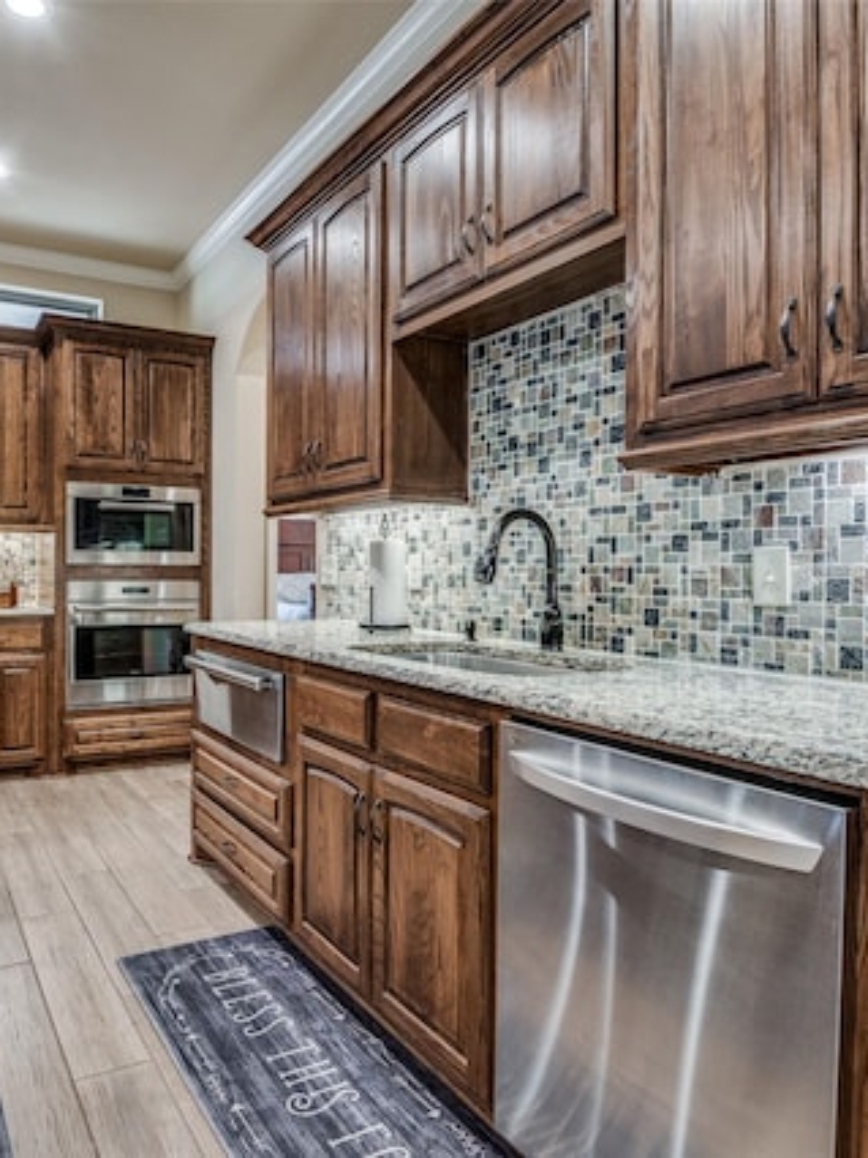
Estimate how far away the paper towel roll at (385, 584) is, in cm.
281.6
